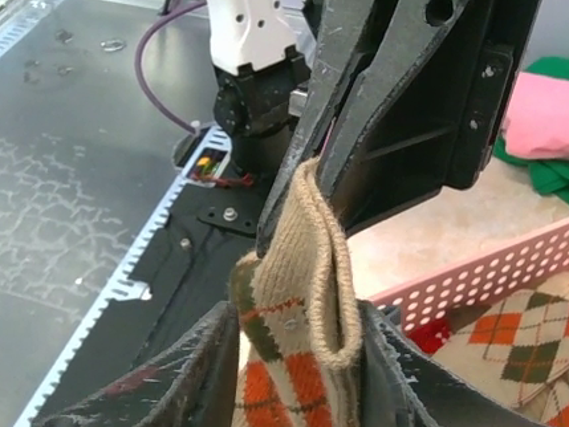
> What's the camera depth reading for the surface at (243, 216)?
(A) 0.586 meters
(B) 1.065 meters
A
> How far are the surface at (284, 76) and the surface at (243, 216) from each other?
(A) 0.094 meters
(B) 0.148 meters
B
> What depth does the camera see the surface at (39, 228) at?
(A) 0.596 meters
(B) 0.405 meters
A
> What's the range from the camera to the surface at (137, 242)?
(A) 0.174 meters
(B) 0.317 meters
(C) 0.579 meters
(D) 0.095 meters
C
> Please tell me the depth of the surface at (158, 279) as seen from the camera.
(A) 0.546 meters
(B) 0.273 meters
A
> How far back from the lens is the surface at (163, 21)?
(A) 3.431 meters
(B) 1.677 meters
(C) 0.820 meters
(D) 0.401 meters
C
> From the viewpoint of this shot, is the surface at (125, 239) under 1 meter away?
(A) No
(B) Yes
B
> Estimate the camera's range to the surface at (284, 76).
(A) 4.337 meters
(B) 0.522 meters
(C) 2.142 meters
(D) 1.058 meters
B
